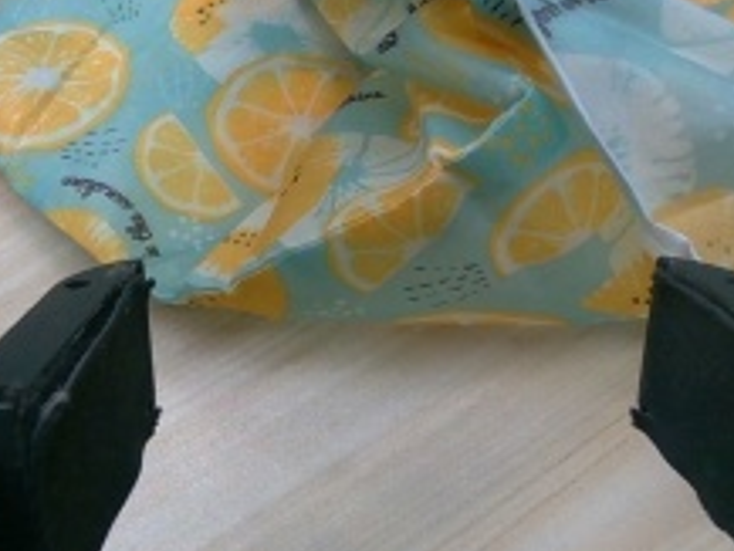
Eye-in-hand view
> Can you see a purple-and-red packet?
No
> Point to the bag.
(438, 99)
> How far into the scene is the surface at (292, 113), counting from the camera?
Approximately 0.210 m
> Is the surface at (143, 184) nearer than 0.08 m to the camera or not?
No
